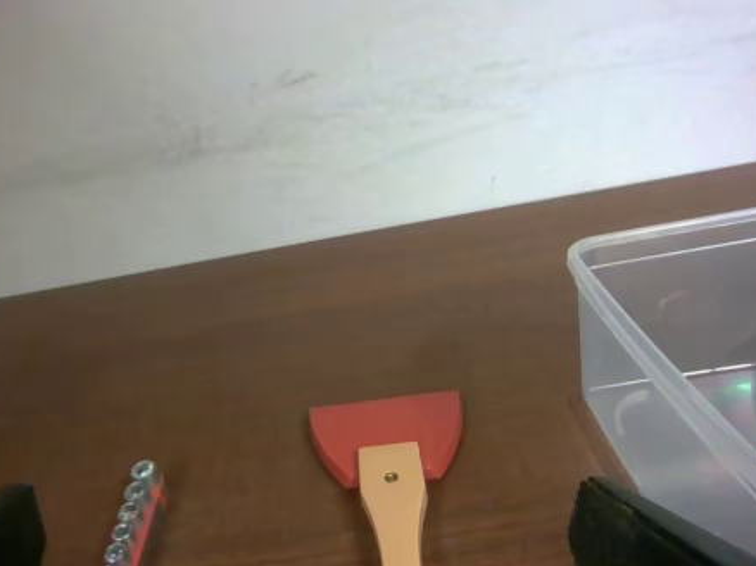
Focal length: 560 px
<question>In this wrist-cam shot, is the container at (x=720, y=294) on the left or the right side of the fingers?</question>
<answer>right</answer>
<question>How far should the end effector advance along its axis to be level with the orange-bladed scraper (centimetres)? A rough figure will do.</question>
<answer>19</answer>
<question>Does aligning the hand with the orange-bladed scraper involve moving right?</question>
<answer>yep</answer>
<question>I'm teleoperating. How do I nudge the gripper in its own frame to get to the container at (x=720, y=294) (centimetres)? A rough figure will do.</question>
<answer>right 22, down 5, forward 21</answer>
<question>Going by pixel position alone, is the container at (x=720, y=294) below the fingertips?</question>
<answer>nope</answer>
